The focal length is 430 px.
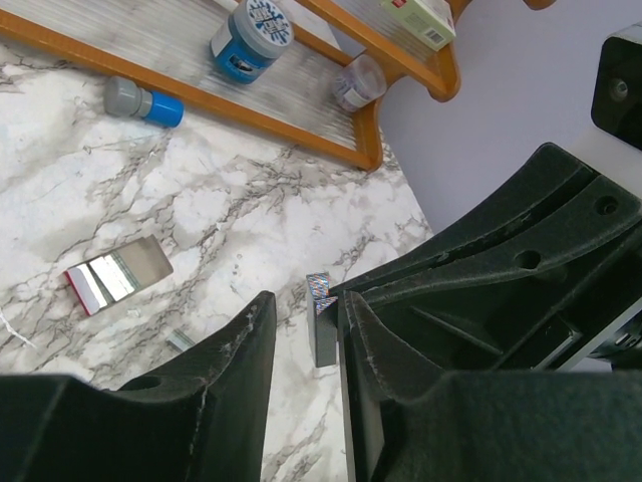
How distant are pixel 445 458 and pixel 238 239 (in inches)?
16.80

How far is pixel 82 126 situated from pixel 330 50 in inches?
15.51

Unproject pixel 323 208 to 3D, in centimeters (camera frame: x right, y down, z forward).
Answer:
(0.4, -4.2, 55.8)

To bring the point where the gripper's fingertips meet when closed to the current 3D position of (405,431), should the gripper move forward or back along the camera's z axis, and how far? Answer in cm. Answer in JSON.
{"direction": "back", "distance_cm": 10.1}

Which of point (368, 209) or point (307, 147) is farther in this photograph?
point (368, 209)

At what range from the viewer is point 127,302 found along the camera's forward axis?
35.9 centimetres

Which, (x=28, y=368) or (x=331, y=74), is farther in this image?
(x=331, y=74)

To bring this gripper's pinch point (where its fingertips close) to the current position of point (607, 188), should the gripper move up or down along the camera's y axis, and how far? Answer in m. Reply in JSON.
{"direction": "up", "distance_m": 0.040}

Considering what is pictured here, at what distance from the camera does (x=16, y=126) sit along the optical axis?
341 millimetres

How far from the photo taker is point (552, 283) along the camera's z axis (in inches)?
6.53

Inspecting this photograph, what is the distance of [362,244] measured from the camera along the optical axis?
0.589 m

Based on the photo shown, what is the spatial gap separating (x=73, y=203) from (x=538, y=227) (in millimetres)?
341

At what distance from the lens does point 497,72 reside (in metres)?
0.626

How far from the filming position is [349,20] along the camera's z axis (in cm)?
41.9

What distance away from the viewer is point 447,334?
174 mm

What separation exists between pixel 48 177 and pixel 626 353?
40.7cm

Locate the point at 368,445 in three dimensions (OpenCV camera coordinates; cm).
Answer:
(0.7, 3.1, 6.6)

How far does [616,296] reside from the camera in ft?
0.542

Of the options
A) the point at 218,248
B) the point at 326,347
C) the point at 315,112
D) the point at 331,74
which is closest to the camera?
the point at 326,347

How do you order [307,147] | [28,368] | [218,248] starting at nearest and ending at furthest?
[28,368] → [218,248] → [307,147]

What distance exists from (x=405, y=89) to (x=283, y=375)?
504 mm

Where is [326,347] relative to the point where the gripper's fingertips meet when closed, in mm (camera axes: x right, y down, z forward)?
(6, 19, 10)

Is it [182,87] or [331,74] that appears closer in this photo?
[182,87]

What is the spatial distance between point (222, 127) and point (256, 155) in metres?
0.049

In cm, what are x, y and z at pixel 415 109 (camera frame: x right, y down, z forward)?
(15.7, -21.6, 71.6)

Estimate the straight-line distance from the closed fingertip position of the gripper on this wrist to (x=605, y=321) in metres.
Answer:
0.116

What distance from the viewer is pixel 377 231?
2.043ft
